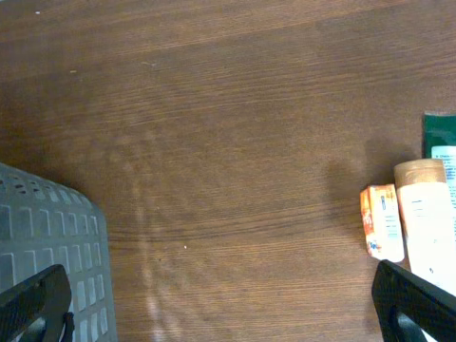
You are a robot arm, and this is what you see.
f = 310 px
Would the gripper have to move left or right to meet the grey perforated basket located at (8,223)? left
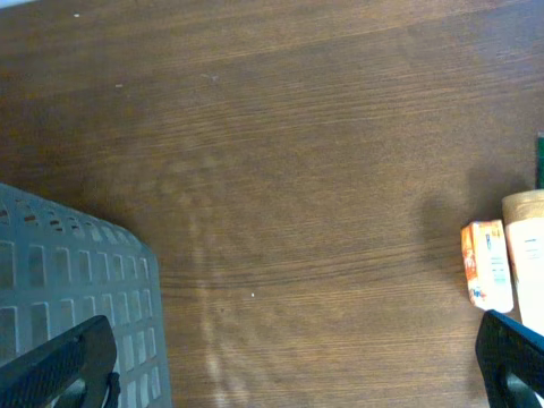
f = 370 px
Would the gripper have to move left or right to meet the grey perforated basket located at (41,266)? left
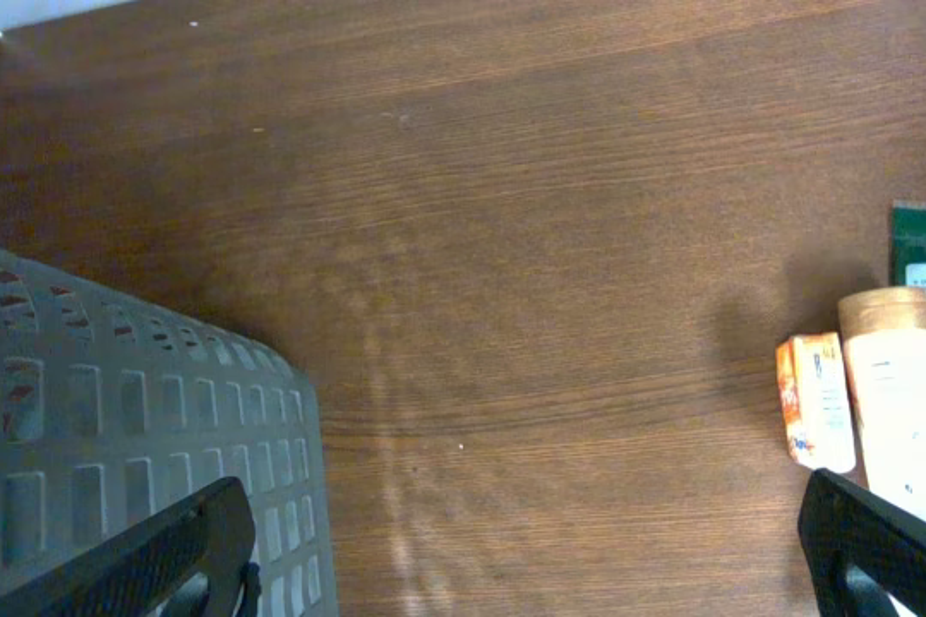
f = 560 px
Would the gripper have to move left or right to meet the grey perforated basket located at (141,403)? left
